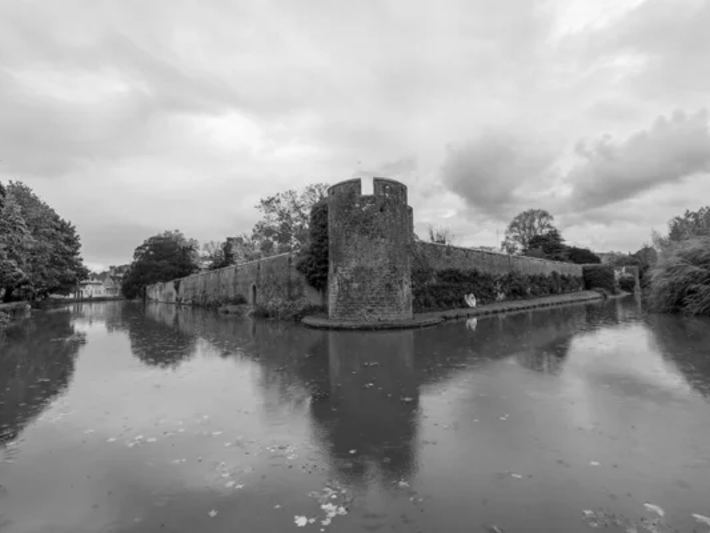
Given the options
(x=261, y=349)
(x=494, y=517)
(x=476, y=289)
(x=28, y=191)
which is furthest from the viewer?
(x=28, y=191)

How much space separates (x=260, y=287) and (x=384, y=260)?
1108 centimetres

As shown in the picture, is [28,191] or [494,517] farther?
[28,191]

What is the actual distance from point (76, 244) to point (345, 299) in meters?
36.8

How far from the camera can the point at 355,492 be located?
2796 millimetres

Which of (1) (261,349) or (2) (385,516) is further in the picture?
(1) (261,349)

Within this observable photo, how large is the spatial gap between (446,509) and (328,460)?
3.72 feet

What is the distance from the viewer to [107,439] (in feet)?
12.9

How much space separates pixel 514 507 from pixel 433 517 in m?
0.56

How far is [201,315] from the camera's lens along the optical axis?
22750 mm

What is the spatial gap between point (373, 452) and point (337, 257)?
11.3 m

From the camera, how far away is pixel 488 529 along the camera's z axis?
92.5 inches

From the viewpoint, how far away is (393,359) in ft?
25.1

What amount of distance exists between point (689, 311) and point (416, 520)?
17659mm

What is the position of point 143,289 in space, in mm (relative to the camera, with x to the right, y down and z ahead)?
(-32092, 3555, 58008)

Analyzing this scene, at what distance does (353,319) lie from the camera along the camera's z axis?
46.0 feet

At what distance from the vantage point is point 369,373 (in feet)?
21.2

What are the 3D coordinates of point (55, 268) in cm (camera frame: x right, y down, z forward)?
(-2408, 17, 3070)

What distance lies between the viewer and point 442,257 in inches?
796

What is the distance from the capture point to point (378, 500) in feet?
8.85

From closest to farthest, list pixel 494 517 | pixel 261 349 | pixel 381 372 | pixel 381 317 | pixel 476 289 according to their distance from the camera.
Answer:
pixel 494 517 → pixel 381 372 → pixel 261 349 → pixel 381 317 → pixel 476 289

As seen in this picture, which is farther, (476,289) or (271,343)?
(476,289)

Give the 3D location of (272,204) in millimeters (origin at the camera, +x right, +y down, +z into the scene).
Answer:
(-6570, -4919, 30556)
